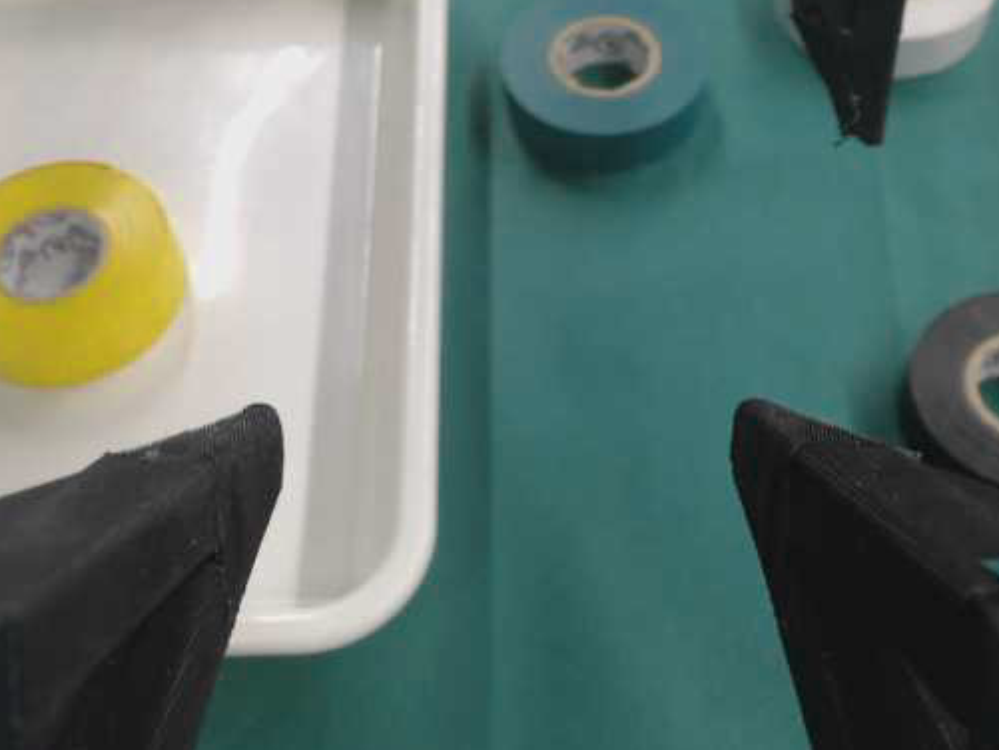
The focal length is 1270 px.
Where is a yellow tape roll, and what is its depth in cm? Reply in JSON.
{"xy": [56, 274], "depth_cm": 40.6}
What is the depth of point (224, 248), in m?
0.417
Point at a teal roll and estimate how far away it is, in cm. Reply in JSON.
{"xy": [603, 64], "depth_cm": 44.7}
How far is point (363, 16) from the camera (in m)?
0.471
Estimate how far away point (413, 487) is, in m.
0.321
